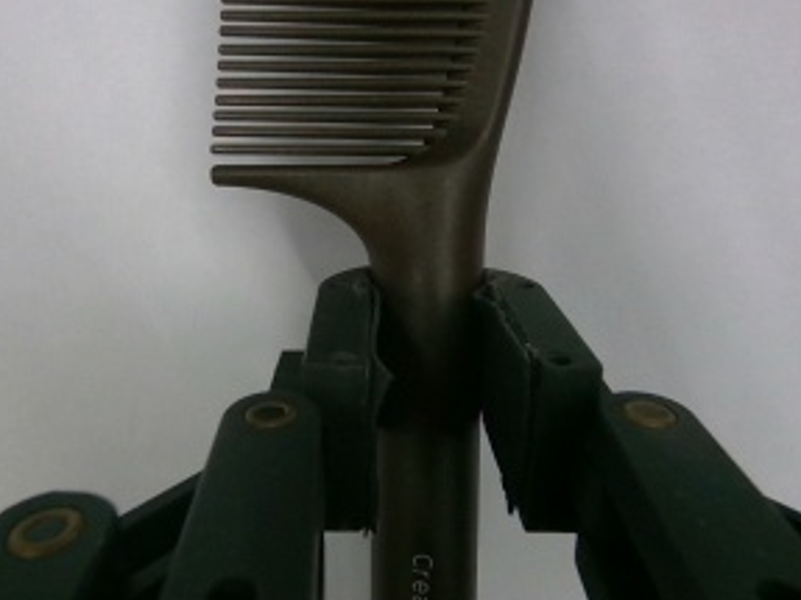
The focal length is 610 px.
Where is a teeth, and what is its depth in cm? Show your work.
Position in the image: (353, 26)
Edges: (224, 55), (473, 55)
Size in the image = 473 - 224 = 249 px
Real size ≈ 3.3 cm
Distance from the camera = focal length · real size / size in the image = 610 · 3.3 / 249 = 8.1 cm
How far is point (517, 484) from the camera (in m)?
0.08
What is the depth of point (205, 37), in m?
0.12
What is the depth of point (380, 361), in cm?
8.7
